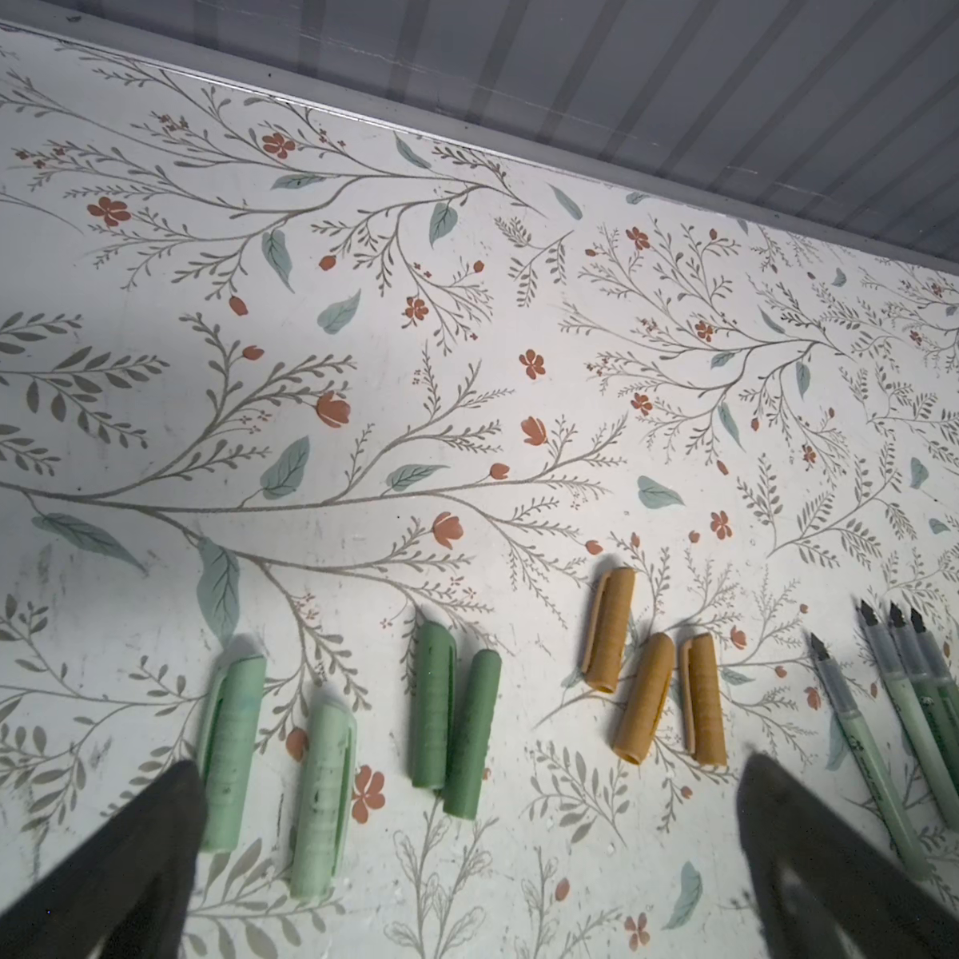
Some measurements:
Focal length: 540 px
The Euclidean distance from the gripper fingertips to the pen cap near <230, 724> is 125mm.
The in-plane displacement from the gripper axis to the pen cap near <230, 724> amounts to 81mm left and 66mm down.
